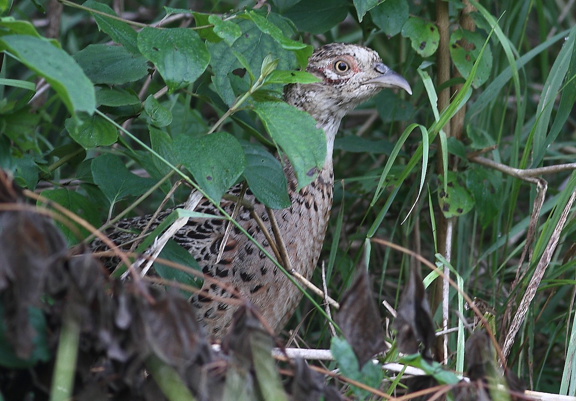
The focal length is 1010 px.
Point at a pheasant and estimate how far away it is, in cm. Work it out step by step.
Pixel: (293, 220)
Edges: (205, 328), (371, 50)
Size in pixels = √((371 − 205)² + (328 − 50)²) = 324 px
Physical size ≈ 22.6 cm
Distance = focal length × physical size / size in pixels = 1010 × 22.6 / 324 = 70.5 cm
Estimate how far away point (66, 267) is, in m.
0.448
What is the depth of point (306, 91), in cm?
73.2
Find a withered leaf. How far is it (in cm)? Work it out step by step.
Pixel: (362, 319)
Edges: (360, 268), (363, 365)
Size in pixels = √((363 − 360)² + (365 − 268)²) = 97 px
Physical size ≈ 4.6 cm
Distance = focal length × physical size / size in pixels = 1010 × 4.6 / 97 = 47.9 cm
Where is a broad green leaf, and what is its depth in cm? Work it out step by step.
Pixel: (250, 54)
Edges: (213, 83), (290, 26)
Size in pixels = √((290 − 213)² + (83 − 26)²) = 96 px
Physical size ≈ 5.9 cm
Distance = focal length × physical size / size in pixels = 1010 × 5.9 / 96 = 62.1 cm
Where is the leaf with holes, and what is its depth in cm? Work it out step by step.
Pixel: (295, 137)
Edges: (270, 101), (317, 172)
Size in pixels = √((317 − 270)² + (172 − 101)²) = 85 px
Physical size ≈ 4.7 cm
Distance = focal length × physical size / size in pixels = 1010 × 4.7 / 85 = 55.8 cm
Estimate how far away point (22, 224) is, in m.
0.433
